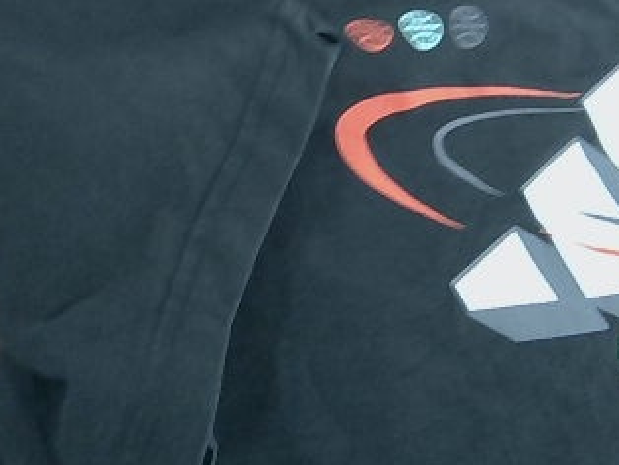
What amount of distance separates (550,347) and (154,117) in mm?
173

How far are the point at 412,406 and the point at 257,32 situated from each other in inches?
5.69

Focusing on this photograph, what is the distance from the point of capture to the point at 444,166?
1.165ft

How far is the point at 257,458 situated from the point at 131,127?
0.388 feet

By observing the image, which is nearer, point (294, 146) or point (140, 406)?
point (140, 406)

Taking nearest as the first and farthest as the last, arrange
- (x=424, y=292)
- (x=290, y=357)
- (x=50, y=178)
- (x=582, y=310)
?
1. (x=50, y=178)
2. (x=290, y=357)
3. (x=424, y=292)
4. (x=582, y=310)

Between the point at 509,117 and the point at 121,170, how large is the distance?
6.31 inches

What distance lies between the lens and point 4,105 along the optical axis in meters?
0.302

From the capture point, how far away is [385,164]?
1.137 ft

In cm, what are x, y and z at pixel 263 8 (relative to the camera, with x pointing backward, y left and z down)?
(-32.9, 1.7, -8.0)

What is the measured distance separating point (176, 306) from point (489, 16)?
0.183 m

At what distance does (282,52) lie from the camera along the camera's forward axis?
325mm

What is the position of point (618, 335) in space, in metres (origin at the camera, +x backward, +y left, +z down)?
(-0.365, -0.124, 0.042)

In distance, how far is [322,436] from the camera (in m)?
0.315

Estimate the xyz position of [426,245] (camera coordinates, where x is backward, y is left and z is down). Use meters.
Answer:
(-0.344, -0.044, 0.005)

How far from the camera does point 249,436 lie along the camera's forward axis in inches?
12.11

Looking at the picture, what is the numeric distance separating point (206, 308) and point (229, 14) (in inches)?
4.22

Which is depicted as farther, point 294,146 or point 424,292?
point 424,292

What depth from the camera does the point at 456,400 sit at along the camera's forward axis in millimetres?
333

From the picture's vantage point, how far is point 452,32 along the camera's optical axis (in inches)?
14.46

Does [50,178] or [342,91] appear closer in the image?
[50,178]

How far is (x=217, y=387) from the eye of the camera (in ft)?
0.929

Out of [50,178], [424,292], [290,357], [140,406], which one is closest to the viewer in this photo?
[140,406]
